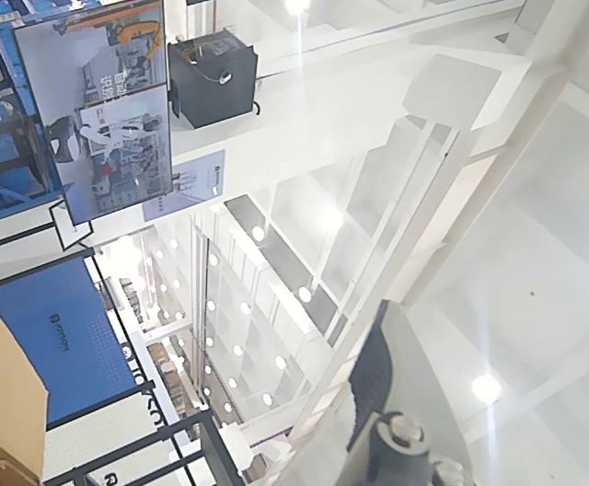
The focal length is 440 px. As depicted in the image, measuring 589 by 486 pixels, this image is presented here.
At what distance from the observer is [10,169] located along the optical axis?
2.46 metres

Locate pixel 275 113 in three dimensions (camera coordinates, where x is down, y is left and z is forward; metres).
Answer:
(-1.123, 0.170, 4.056)

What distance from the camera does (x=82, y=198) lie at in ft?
9.30

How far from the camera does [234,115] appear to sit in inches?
154.57

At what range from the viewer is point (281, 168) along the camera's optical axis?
14.885ft

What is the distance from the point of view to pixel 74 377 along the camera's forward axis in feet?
9.95

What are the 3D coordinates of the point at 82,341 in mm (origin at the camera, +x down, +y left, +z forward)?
(773, 1656, 3207)

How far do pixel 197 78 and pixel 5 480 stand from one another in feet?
11.42

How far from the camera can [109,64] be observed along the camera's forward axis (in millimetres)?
2413

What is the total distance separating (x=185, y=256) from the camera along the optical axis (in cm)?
646.5

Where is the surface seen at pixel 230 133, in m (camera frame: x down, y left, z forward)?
(-0.927, 0.535, 3.840)

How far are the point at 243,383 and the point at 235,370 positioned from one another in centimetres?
27.4

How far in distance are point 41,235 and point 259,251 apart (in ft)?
12.52

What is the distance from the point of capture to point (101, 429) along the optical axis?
112.84 inches

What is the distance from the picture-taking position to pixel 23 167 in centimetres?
256.7
